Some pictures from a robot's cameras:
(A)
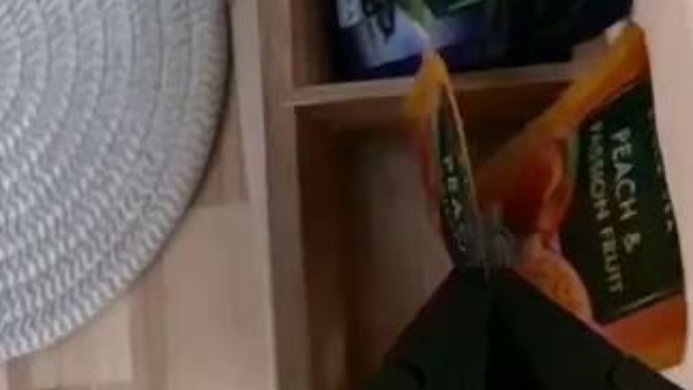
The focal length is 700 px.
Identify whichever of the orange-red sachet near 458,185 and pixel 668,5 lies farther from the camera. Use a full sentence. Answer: Ranking the orange-red sachet near 458,185 and pixel 668,5 by depth, the farther comes out as pixel 668,5.
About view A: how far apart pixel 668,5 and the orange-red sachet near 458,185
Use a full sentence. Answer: The actual distance between pixel 668,5 and the orange-red sachet near 458,185 is close to 4.6 inches.
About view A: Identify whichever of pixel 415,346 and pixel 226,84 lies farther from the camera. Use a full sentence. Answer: For pixel 415,346 versus pixel 226,84, the deeper object is pixel 226,84.
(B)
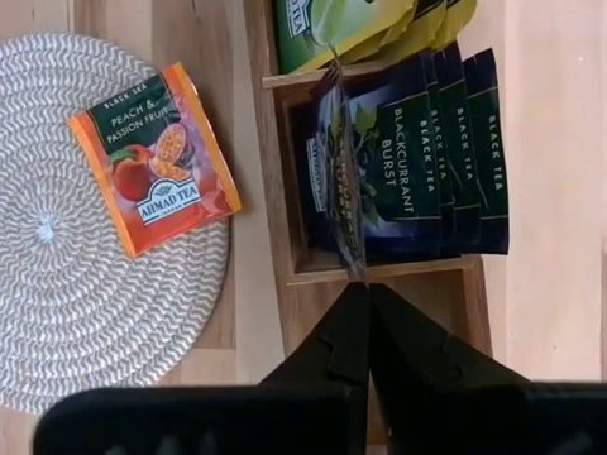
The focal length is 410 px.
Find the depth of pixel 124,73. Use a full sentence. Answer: The picture puts pixel 124,73 at a depth of 8.5 inches.
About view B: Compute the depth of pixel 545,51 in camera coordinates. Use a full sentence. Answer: The camera sees pixel 545,51 at a depth of 7.3 inches.
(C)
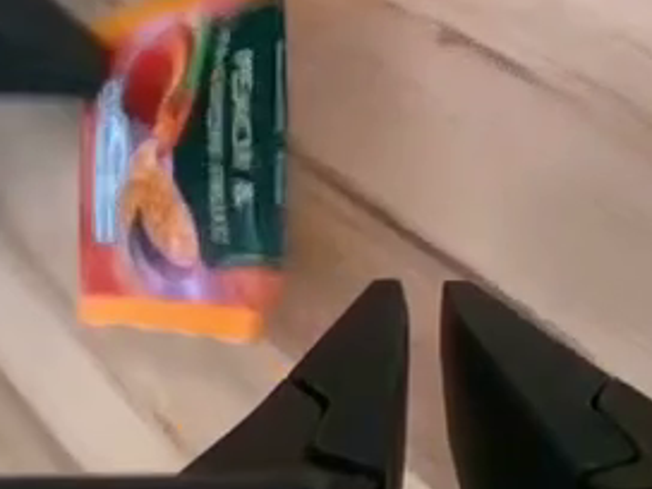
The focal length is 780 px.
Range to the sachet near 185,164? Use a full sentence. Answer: From the viewpoint of this photo, the sachet near 185,164 is 5.7 inches away.
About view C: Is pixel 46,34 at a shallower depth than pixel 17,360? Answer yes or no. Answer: yes
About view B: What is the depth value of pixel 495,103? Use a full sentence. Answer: The distance from the camera to pixel 495,103 is 5.0 inches.
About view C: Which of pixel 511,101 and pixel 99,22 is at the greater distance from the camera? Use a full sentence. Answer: Comparing how far pixel 511,101 and pixel 99,22 are from the camera, the farther is pixel 99,22.
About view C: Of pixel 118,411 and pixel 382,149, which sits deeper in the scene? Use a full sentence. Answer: From the camera's viewpoint, the farther of pixel 118,411 and pixel 382,149 is pixel 118,411.
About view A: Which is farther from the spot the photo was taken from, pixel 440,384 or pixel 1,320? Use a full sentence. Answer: When pixel 440,384 and pixel 1,320 are compared by camera distance, the farther is pixel 1,320.
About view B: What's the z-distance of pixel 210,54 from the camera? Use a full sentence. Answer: The range from the camera to pixel 210,54 is 8.4 inches.
